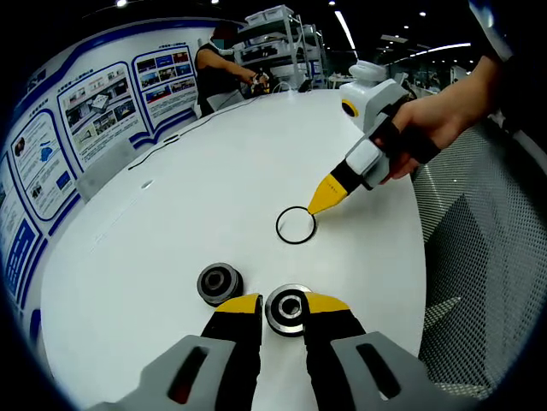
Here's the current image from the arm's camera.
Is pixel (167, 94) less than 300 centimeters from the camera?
yes
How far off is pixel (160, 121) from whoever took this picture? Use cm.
The camera is 174.6 centimeters from pixel (160, 121).
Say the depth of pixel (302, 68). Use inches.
86.6 inches.
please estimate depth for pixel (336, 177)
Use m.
0.172 meters from the camera.
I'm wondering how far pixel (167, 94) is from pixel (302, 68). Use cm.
It comes to 202.6 centimeters.
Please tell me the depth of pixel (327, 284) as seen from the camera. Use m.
It's about 0.150 meters away.
